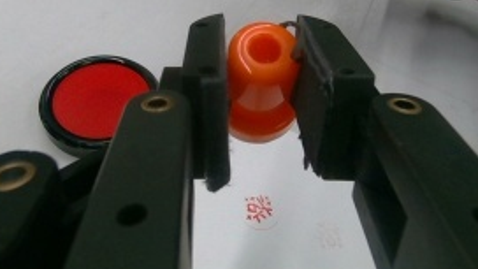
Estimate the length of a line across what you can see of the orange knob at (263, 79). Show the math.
Physical size ≈ 3.2 cm
Edge pixels: (263, 23), (263, 141)
Size in the image = 141 - 23 = 118 px
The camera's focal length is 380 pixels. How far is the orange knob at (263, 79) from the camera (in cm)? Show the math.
Distance = focal length · physical size / size in the image = 380 · 3.2 / 118 = 10.3 cm
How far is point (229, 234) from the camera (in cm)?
19.7
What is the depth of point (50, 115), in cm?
20.8
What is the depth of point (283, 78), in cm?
9.9
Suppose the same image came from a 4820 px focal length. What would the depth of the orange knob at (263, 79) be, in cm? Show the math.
Distance = focal length · physical size / size in the image = 4820 · 3.2 / 118 = 130.7 cm
